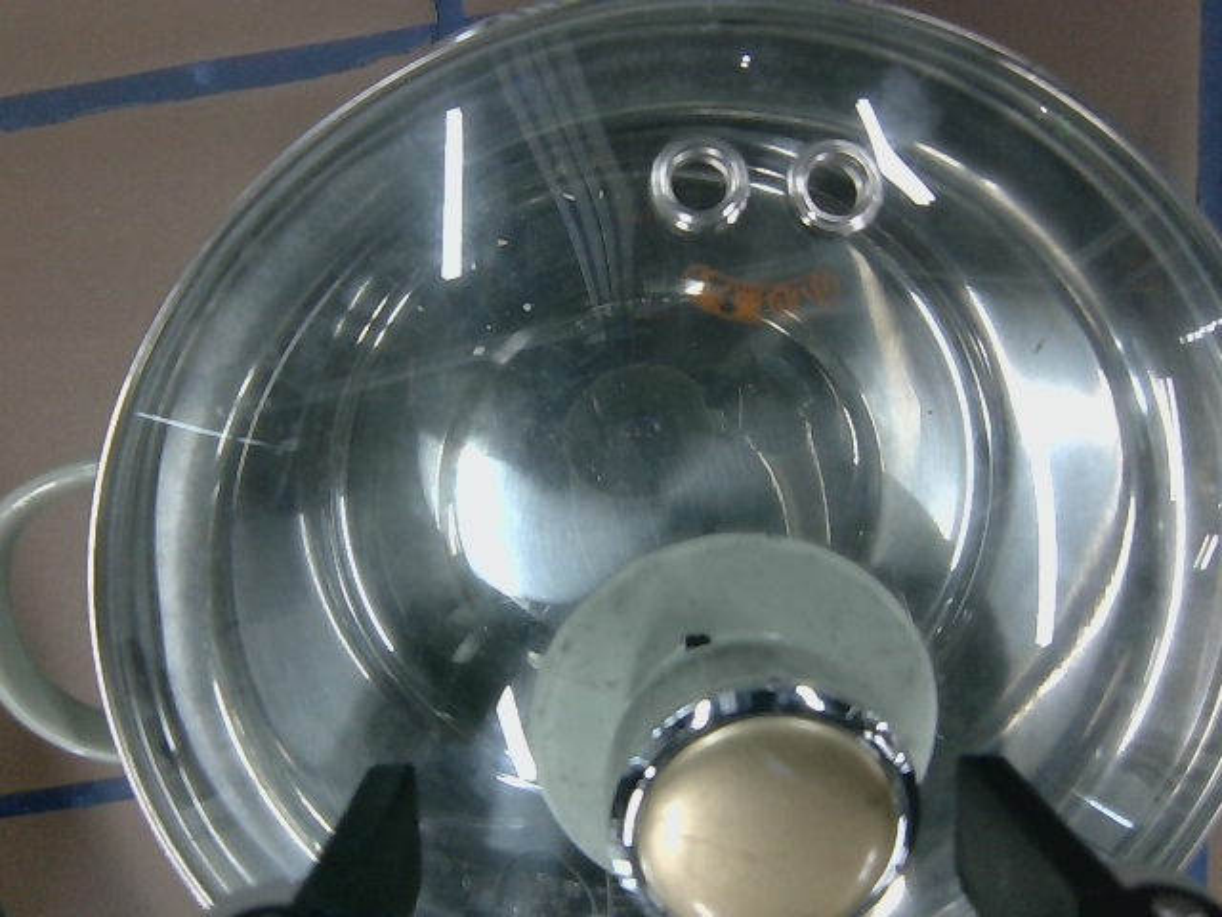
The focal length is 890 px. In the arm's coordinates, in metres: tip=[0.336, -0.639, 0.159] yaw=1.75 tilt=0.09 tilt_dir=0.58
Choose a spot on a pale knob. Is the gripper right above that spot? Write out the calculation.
Pale knob: pixel (764, 824)
Spot straight below the gripper: (680, 778)
Gap right in the image ≈ 0.009 m
Gap up in the image ≈ 0.014 m (as if seen from straight overhead; perspective puts the point's pixel below the landing spot)
Image right, in the arm's axes = (cos(yaw), sin(yaw)) = (cos(1.75), sin(1.75)) = (-0.178, 0.984)
Image up, in the arm's axes = (-sin(yaw), cos(yaw)) = (-0.984, -0.178)
Move = gap right × image right + gap up × image up = 0.009 × (-0.178, 0.984) + 0.014 × (-0.984, -0.178) = (-0.015, 0.006) m
Goal = tip + move = (0.336, -0.639) + (-0.015, 0.006) = (0.321, -0.633) m
Length of the move = √((-0.015)² + 0.006²) = 0.016 m
Lined up (within 0.02 m)? 0.016 < 0.02, so yes
